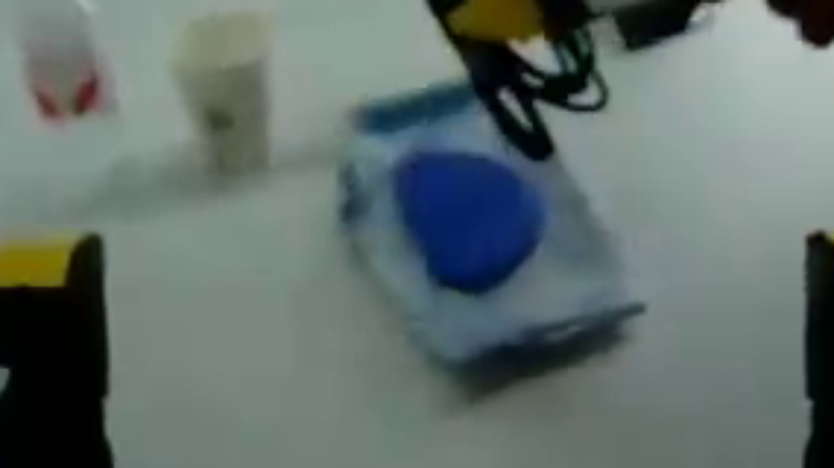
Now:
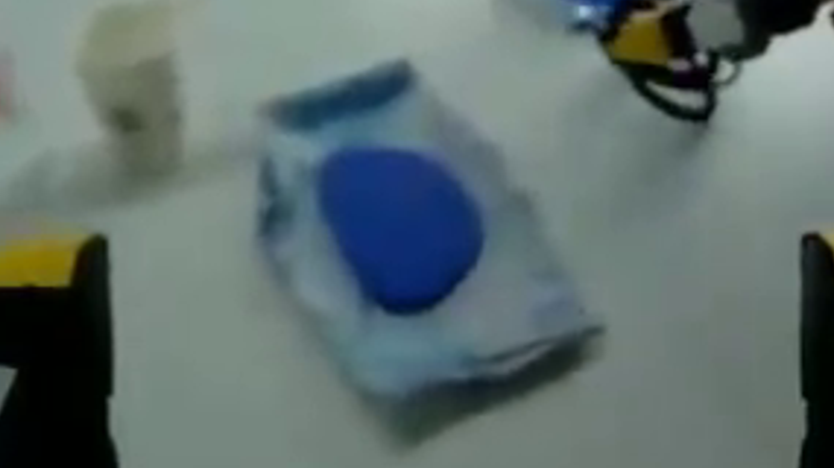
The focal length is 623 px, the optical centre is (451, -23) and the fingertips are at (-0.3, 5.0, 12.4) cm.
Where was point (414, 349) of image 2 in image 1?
[476, 322]
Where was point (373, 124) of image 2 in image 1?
[444, 130]
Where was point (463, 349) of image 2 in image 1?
[520, 323]
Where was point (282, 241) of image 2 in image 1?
[360, 230]
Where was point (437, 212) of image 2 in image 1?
[500, 207]
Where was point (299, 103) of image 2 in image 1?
[377, 110]
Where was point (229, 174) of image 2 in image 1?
[312, 170]
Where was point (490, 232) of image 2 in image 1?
[547, 226]
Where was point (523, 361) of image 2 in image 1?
[572, 333]
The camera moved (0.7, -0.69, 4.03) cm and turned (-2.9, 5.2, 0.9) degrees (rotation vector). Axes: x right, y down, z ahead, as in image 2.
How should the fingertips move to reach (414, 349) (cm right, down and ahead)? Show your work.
Same point in image 1: (476, 322)
Lens distortion: too large to triangulate
Depth ≈ 22.2 cm
Right of the camera ≈ -1.5 cm
Down from the camera ≈ 15.3 cm
Offset = (right, down, depth) - fingertips = (-1.5, 15.3, 22.2) - (-0.3, 5.0, 12.4) = (-1.2, 10.3, 9.8) cm
Would the fingertips close on that exact spot? no
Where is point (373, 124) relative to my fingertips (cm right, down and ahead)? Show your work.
Same point in image 1: (444, 130)
Lens distortion: small
With the camera's turn undone = (444, 130) rotated by (2.9, -5.2, -0.9) degrees = (390, 98)
Parallax in y = 98 - 124 = -26 px
Pixels from centre = 98 - (-23) = 121 px
Depth = (focal length × move down - pixels from centre × move ahead) / parallax = (623 × (-0.69) - 121 × 4.03) / (-26) = (-429.87 - 487.63) / (-26) = -917.5 / (-26) = 35.3 cm
Right of the camera ≈ -4.6 cm
Down from the camera ≈ 8.6 cm
Offset = (right, down, depth) - fingertips = (-4.6, 8.6, 35.3) - (-0.3, 5.0, 12.4) = (-4.3, 3.6, 22.9) cm
Would the fingertips close on that exact spot? no
